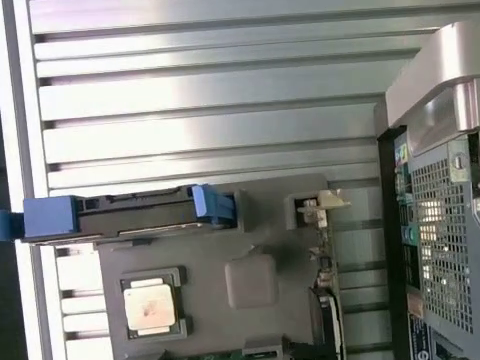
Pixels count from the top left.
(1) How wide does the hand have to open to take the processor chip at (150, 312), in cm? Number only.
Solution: 4.2
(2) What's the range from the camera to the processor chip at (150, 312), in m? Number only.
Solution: 0.350
